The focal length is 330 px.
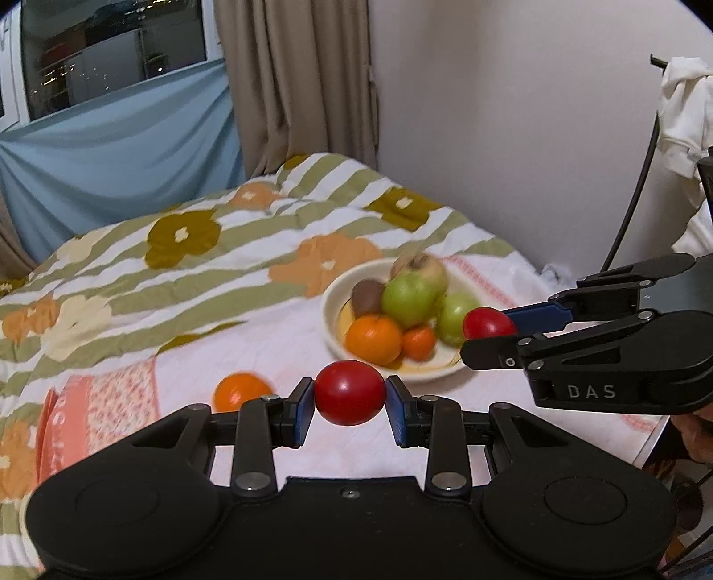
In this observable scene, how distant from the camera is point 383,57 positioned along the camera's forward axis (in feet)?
3.698

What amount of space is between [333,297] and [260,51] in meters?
1.101

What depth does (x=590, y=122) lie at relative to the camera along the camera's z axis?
1.979 ft

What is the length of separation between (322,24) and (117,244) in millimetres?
1177

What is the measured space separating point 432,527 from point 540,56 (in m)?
1.076

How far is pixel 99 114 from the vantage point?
902 millimetres

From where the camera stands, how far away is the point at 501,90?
79.4cm

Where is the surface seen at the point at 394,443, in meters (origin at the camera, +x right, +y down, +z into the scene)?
(0.040, 0.124, 0.292)

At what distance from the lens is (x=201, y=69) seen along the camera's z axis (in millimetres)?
1033

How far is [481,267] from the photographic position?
0.489 m

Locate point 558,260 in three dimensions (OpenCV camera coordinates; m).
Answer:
(0.660, -0.160, 0.905)

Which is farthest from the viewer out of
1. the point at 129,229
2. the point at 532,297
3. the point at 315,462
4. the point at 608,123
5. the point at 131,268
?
the point at 129,229

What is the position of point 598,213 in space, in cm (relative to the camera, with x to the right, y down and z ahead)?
(69.0, -27.2, 71.1)

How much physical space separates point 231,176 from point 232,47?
0.634 m

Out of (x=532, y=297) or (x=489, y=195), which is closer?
(x=532, y=297)

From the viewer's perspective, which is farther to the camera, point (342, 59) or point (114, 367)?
point (342, 59)

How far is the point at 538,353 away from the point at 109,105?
159.9 centimetres

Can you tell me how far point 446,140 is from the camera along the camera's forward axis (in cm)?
110.7

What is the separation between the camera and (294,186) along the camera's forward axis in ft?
3.890

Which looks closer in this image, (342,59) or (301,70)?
(301,70)

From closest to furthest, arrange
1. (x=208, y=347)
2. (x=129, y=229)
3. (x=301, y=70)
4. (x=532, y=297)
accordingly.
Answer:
(x=208, y=347) < (x=532, y=297) < (x=129, y=229) < (x=301, y=70)

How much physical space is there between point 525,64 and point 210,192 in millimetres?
1389

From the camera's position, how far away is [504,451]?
0.076 m
